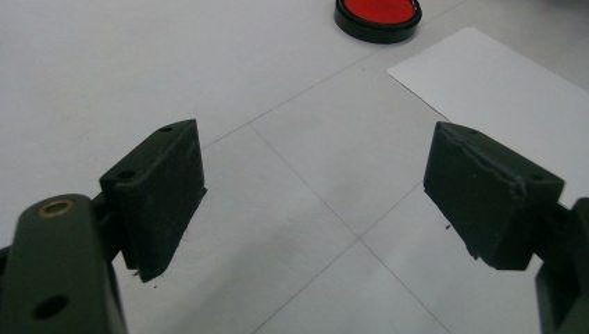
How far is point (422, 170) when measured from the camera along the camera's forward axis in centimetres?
16.7

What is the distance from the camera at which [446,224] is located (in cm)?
14.9

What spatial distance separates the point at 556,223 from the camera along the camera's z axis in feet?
0.214

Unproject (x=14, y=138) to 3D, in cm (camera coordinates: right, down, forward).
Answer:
(-15.1, -1.5, 16.2)

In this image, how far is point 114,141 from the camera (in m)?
0.165

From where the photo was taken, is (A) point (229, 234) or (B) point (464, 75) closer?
(A) point (229, 234)

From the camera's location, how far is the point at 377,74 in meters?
0.210

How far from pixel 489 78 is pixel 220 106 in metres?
0.190

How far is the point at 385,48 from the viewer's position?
0.744ft

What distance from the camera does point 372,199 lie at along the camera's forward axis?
0.509ft

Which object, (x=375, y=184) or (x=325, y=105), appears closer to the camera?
(x=375, y=184)

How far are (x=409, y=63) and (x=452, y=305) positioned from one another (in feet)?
0.533

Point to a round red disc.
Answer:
[378, 11]

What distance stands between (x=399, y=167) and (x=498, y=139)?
0.070 meters

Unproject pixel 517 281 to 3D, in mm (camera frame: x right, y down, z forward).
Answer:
(102, 52, 136)

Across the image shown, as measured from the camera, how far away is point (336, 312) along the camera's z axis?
124mm

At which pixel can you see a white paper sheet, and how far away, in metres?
[500,84], 0.211 metres

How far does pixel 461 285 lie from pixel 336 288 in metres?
0.057

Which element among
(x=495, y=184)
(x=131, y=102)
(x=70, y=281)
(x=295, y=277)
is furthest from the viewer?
(x=131, y=102)
